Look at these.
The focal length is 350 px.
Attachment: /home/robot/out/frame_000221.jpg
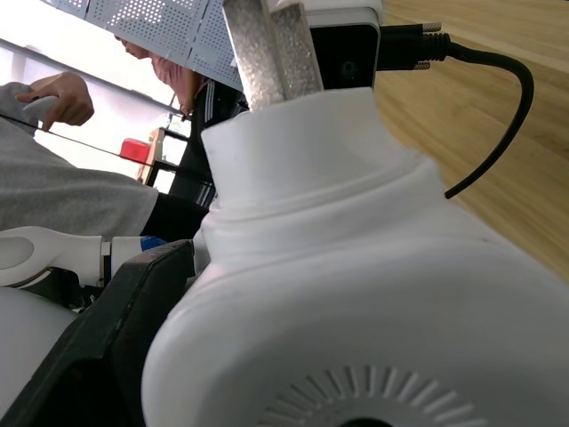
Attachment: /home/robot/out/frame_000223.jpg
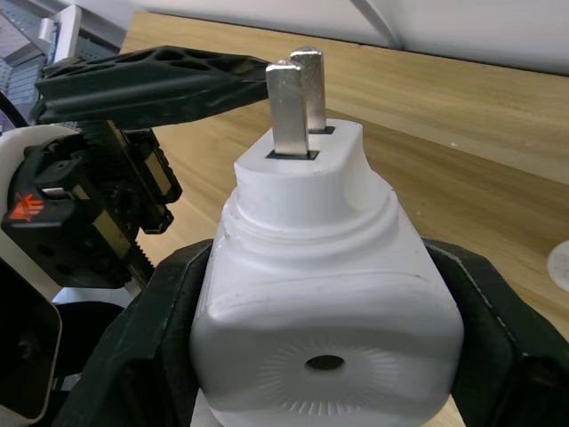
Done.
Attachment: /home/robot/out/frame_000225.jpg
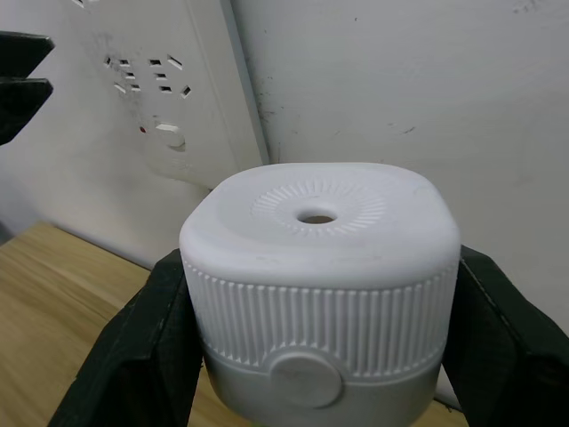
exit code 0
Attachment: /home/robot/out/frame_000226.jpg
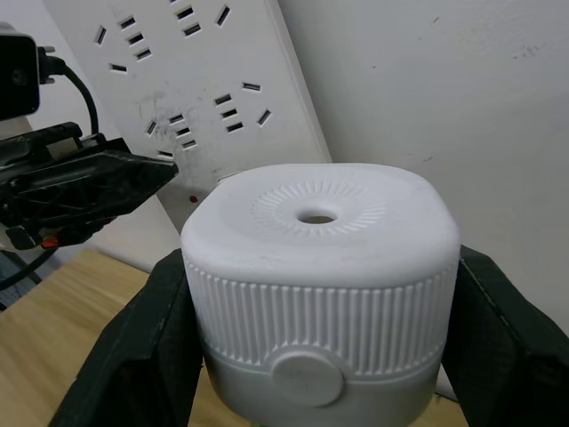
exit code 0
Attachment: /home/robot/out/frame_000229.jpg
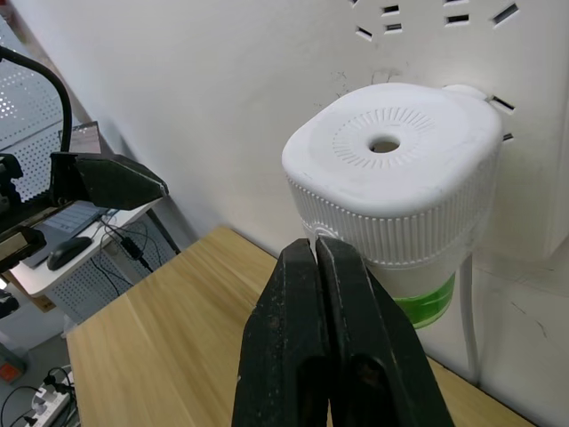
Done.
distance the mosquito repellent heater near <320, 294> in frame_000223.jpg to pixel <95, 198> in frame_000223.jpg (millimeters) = 82
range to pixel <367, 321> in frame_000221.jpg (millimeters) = 50
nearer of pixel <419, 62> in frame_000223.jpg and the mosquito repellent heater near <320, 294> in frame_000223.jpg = mosquito repellent heater near <320, 294> in frame_000223.jpg
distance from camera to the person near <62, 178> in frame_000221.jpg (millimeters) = 716
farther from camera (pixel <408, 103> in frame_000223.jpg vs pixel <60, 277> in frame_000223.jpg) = pixel <408, 103> in frame_000223.jpg
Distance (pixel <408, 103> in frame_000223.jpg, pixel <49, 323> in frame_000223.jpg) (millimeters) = 237
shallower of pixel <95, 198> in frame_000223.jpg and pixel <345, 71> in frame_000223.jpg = pixel <95, 198> in frame_000223.jpg
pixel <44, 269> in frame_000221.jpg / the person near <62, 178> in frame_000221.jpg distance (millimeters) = 517
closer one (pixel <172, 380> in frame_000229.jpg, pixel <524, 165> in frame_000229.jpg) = pixel <524, 165> in frame_000229.jpg
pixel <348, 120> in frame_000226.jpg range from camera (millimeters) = 178
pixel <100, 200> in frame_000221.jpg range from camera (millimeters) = 729
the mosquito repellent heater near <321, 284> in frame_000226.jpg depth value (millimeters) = 58
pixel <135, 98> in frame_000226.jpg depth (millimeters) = 165
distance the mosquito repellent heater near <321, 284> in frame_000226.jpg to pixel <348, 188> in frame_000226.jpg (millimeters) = 39
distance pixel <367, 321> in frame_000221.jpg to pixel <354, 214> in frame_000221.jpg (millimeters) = 16
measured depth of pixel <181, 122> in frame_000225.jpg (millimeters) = 176
